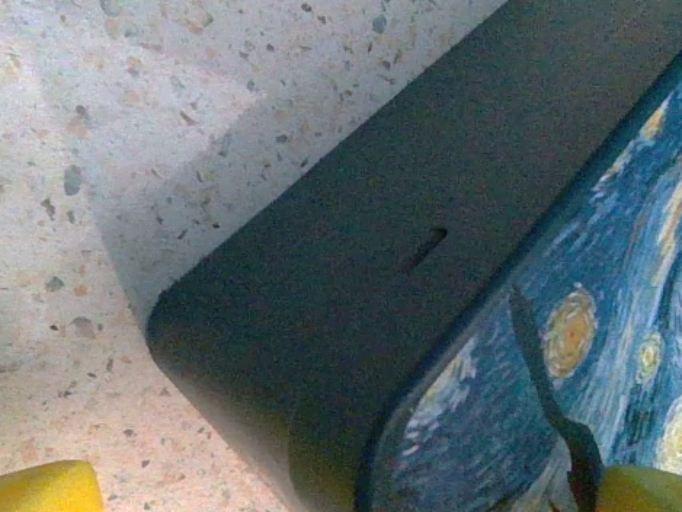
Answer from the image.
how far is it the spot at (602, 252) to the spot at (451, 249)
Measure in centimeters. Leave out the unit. 2.2
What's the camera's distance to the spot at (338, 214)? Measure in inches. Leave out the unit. 4.2
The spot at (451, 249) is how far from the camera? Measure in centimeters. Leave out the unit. 7.9
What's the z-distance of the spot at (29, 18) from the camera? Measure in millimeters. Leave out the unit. 99
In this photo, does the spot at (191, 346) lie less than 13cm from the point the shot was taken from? yes
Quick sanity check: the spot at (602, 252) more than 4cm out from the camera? yes
